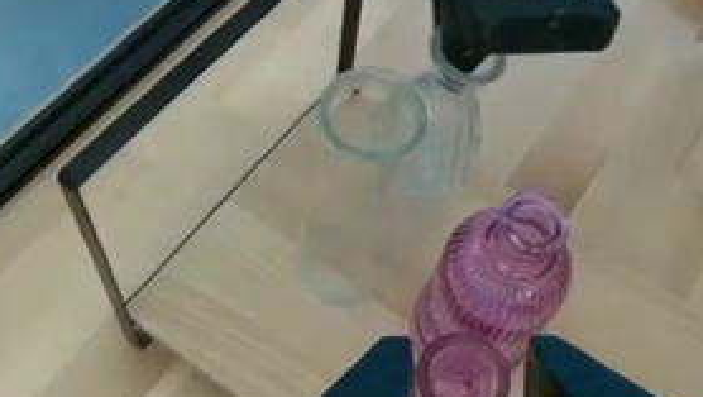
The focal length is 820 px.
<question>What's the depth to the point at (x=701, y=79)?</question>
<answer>around 620 mm</answer>
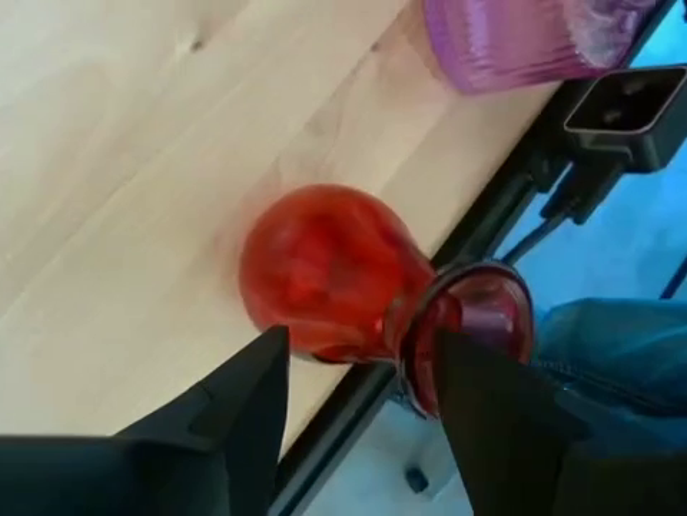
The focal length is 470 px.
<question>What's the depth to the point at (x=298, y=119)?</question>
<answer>around 192 mm</answer>
